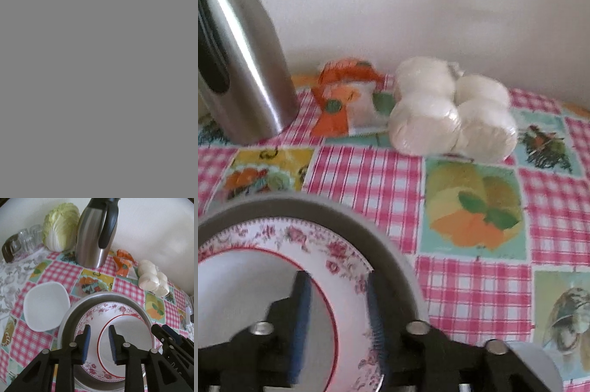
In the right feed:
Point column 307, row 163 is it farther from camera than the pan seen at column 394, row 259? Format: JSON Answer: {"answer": true}
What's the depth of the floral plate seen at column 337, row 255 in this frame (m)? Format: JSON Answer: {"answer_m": 0.196}
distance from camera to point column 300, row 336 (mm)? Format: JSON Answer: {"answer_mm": 74}
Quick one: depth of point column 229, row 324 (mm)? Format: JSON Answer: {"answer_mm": 162}
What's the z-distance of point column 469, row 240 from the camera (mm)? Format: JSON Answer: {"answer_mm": 253}
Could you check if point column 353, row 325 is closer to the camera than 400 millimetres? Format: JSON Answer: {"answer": true}
